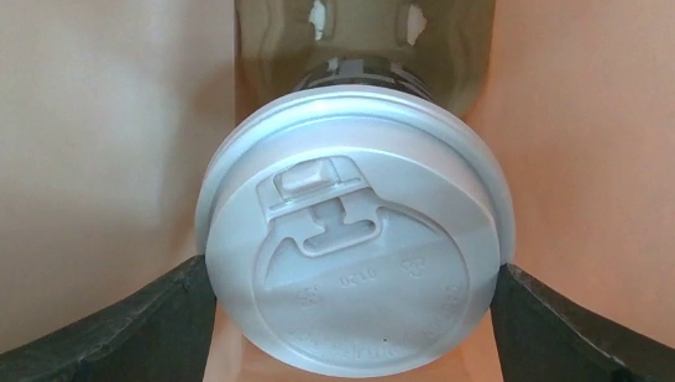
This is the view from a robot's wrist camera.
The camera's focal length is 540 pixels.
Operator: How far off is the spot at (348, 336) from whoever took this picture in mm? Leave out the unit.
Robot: 142
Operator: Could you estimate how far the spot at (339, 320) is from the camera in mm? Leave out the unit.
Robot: 140
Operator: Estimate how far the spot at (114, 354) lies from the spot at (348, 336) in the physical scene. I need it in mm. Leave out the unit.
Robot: 69
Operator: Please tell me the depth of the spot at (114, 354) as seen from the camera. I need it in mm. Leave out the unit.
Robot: 87
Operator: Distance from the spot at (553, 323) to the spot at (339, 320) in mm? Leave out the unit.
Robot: 60
